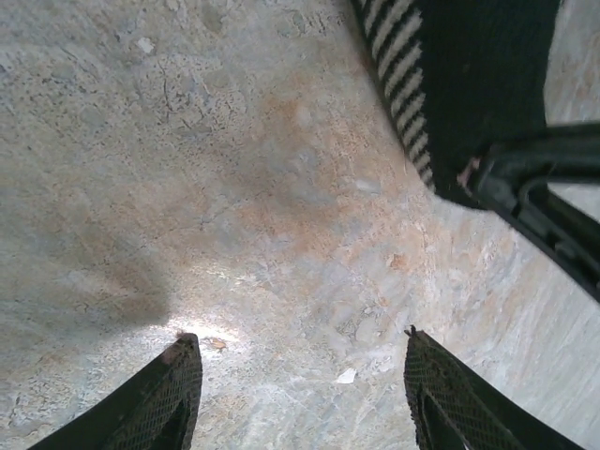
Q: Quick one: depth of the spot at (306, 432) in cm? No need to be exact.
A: 16 centimetres
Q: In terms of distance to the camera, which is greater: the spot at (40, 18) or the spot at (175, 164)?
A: The spot at (175, 164)
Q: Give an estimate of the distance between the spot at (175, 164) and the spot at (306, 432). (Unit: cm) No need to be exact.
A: 13 centimetres
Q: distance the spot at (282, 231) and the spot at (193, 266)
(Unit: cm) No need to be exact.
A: 3 centimetres
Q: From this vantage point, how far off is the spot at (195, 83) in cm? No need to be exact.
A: 9 centimetres
